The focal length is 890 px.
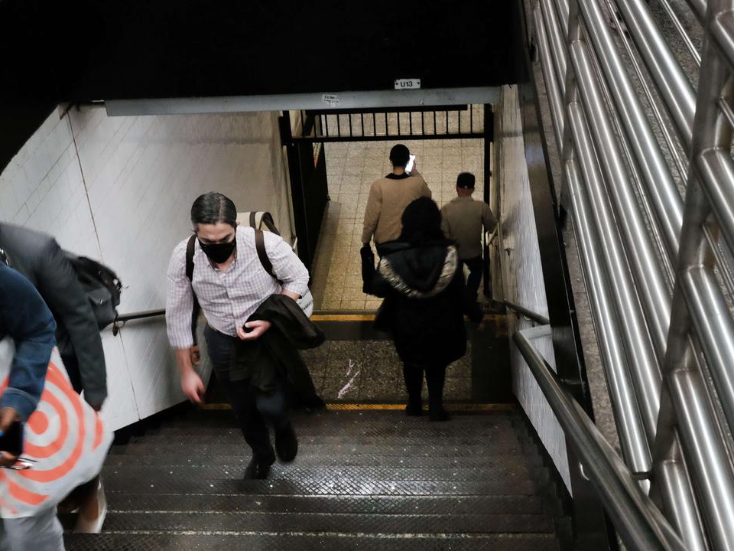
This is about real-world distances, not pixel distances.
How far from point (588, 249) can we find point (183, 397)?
475 cm

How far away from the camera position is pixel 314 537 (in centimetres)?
347

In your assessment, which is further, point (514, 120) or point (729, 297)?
point (514, 120)

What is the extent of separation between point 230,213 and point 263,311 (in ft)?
1.56

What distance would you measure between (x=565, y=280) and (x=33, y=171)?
9.19 feet

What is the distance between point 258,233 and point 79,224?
1.43m

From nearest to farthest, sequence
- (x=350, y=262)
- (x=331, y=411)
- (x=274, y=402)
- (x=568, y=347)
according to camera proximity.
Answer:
(x=568, y=347) < (x=274, y=402) < (x=331, y=411) < (x=350, y=262)

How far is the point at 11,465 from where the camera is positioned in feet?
7.70

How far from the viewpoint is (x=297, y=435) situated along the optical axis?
207 inches

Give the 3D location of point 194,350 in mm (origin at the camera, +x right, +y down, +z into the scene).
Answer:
(-785, 339, 4067)

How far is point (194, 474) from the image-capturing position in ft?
14.6

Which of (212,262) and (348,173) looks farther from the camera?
(348,173)

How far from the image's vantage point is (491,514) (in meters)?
3.69

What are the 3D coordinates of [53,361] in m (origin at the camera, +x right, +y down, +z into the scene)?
(-0.86, 0.24, 2.44)

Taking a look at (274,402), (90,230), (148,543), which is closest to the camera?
(148,543)

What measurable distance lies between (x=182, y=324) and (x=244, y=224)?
1037mm

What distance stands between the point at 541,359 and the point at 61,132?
10.3 feet

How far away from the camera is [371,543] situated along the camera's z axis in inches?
135

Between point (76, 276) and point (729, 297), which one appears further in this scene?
point (76, 276)

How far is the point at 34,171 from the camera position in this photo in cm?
425

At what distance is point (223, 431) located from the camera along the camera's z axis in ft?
17.9

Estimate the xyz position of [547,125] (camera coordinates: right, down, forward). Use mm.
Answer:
(648, -539, 3208)

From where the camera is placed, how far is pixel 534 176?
10.4 ft
